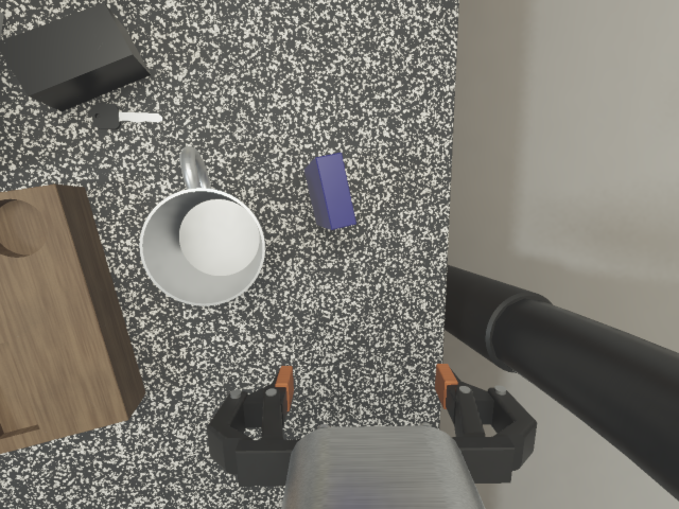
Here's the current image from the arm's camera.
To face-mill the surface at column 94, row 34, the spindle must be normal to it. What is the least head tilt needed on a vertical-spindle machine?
0 degrees
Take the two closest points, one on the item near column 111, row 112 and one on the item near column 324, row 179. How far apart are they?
123 millimetres
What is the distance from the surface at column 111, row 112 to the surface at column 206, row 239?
123 millimetres
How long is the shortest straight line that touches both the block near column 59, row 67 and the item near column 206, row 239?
73 millimetres
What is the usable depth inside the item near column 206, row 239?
78 millimetres
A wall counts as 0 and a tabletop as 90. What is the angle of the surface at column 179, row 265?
4 degrees
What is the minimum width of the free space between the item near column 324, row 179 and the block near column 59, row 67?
144 millimetres
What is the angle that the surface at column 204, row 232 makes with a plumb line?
90 degrees
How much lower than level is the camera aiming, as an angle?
76 degrees
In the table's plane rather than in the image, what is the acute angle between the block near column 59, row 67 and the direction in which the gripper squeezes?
25 degrees
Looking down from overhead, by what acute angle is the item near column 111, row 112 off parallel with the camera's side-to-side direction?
0 degrees
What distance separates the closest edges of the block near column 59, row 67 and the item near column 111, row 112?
5 millimetres
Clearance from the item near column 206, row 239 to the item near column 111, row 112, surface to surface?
50 millimetres
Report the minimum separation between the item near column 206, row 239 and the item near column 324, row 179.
47 millimetres
